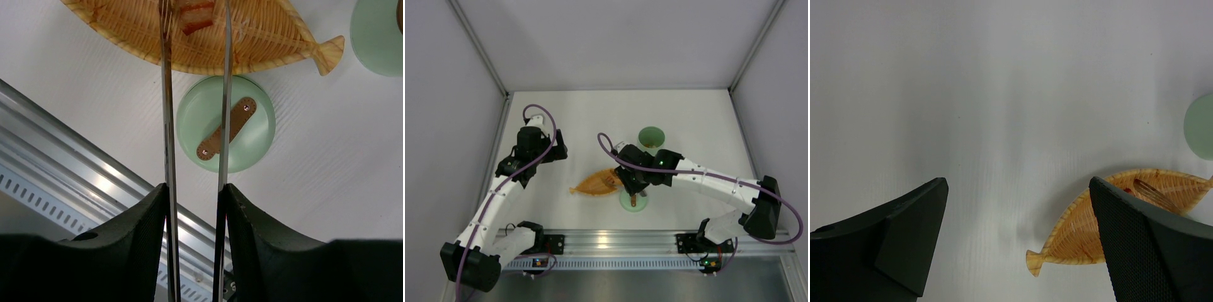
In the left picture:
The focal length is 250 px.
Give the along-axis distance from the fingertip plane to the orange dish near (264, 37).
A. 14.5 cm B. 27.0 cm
A
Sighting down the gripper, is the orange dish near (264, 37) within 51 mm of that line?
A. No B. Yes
A
